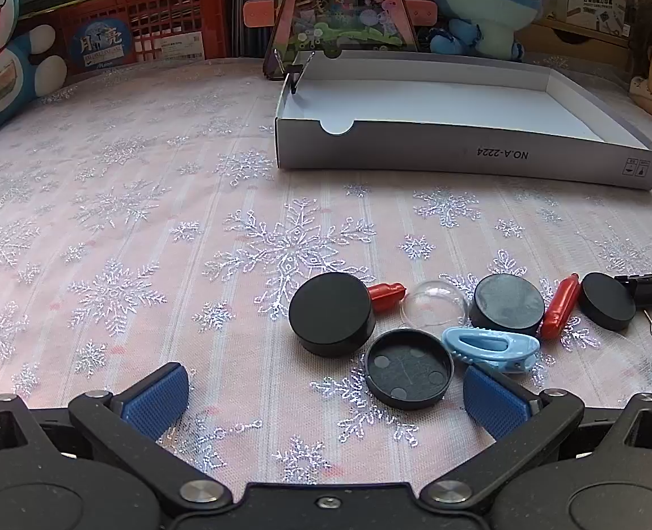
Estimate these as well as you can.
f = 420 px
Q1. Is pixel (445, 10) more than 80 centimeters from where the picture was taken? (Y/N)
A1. N.

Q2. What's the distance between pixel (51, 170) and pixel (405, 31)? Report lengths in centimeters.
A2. 38.8 centimeters.

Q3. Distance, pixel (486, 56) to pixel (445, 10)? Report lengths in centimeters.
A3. 7.5 centimeters.

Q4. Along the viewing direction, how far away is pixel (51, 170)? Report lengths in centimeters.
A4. 29.2 centimeters.

